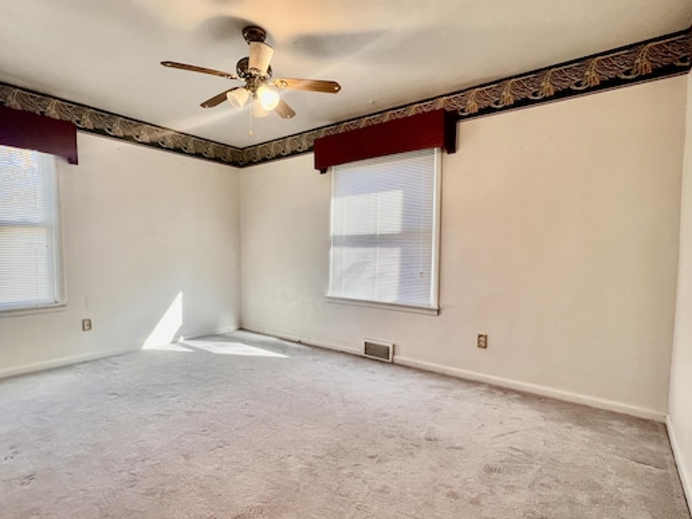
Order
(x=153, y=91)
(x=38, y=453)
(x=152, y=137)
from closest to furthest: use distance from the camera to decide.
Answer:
(x=38, y=453)
(x=153, y=91)
(x=152, y=137)

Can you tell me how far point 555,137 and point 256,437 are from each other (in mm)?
2931

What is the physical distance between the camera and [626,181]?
262 centimetres

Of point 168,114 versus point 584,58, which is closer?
point 584,58

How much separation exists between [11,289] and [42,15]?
224cm

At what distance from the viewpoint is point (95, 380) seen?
307 cm

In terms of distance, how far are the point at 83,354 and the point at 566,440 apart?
13.4ft

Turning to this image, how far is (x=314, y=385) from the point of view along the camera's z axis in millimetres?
3078

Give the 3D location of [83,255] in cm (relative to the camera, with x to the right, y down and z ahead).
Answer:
(-255, -4, 361)

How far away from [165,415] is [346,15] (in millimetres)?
2755

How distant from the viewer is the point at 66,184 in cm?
347

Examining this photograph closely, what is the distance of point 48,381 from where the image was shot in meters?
3.02

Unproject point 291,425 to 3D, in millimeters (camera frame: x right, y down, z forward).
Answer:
(-348, 1057, 2362)

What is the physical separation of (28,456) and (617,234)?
381 centimetres

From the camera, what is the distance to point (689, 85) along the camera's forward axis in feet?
7.87

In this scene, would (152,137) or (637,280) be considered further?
(152,137)

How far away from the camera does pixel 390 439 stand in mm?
2226

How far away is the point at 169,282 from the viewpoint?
4.35 metres

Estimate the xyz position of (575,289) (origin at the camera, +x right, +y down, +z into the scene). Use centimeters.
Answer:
(166, 22, 281)

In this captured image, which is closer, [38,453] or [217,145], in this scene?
[38,453]

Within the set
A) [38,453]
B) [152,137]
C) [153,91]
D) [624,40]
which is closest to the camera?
[38,453]

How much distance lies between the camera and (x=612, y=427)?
7.95 ft

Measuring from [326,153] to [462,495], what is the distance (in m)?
3.32
